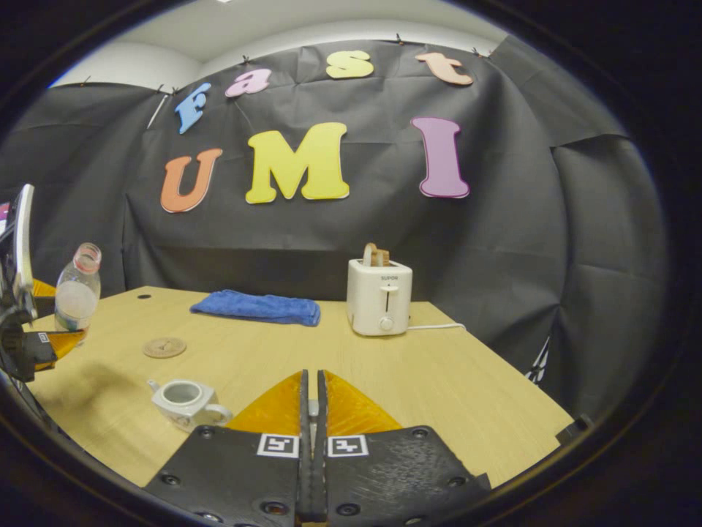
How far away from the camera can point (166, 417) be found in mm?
123

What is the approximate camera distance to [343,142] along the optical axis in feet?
2.158

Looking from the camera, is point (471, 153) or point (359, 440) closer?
point (359, 440)

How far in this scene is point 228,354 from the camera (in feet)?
1.154

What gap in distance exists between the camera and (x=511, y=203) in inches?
23.12

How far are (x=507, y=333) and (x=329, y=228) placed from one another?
0.696 meters

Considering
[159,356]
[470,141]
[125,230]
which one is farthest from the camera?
[125,230]

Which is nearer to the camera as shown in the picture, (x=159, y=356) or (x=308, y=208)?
(x=159, y=356)

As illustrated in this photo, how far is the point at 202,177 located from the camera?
2.368ft

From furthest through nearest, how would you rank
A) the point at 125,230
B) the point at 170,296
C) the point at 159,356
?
the point at 125,230 → the point at 170,296 → the point at 159,356

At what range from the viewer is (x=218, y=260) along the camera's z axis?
72.9cm

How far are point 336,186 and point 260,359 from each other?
1.875 ft

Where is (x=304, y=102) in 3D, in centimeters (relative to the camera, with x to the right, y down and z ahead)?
(-14.2, -68.5, 66.9)

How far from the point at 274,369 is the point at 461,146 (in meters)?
0.812

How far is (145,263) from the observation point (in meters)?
0.754

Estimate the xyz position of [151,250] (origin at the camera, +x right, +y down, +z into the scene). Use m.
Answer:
(-0.866, -0.073, 0.747)

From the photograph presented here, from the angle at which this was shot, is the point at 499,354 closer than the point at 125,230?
Yes

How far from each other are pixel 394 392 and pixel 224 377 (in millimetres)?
256

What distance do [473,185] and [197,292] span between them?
1.022 metres

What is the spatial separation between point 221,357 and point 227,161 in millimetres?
772

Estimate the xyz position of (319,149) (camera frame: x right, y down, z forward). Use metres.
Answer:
(-0.087, -0.418, 0.671)

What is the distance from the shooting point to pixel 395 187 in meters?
0.645

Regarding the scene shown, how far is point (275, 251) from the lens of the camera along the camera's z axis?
71.3 centimetres
